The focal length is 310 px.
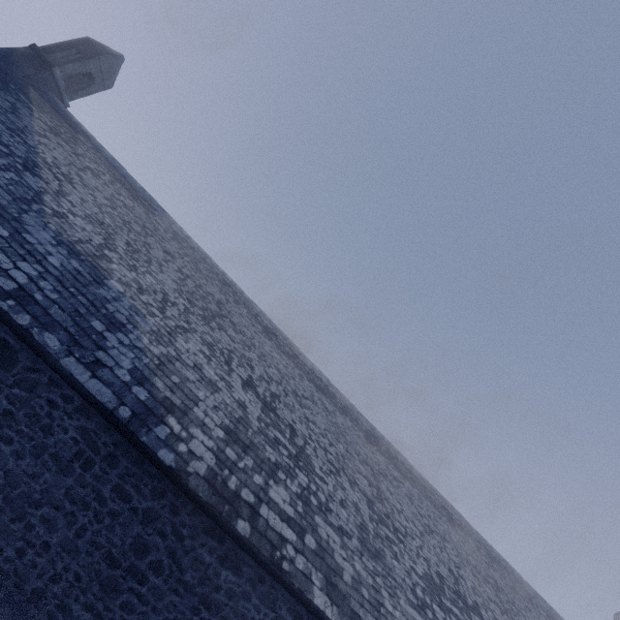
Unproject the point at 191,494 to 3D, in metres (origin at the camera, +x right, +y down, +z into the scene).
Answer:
(-2.21, 3.44, 5.79)

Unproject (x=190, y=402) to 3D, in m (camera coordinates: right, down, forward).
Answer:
(-2.80, 2.16, 7.25)

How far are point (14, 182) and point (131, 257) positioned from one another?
309 centimetres

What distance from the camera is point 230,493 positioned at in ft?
20.9

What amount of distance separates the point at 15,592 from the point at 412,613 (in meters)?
8.55

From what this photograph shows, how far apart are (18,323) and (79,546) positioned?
3.95 metres

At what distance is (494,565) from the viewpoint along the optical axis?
575 inches

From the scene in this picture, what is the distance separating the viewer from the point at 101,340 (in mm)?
6594

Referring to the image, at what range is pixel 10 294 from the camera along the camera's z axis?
5781 millimetres

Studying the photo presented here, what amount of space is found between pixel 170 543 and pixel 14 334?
4.73 metres

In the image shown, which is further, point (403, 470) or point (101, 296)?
point (403, 470)

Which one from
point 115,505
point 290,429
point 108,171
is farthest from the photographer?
point 108,171

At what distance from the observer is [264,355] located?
11977 millimetres

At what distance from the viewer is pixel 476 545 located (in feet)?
48.0

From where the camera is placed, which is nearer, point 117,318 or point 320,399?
point 117,318

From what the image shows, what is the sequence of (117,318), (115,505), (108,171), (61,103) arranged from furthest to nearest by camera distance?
(61,103) > (108,171) > (117,318) > (115,505)

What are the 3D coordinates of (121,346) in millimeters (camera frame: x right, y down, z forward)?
(-4186, 807, 6887)

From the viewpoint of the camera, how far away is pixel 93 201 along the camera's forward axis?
1009 cm

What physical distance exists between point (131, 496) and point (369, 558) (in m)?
6.40

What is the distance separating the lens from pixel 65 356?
5.73 meters

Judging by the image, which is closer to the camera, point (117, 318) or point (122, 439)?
point (122, 439)

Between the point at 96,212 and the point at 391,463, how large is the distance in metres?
15.2

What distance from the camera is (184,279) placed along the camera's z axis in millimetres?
11164
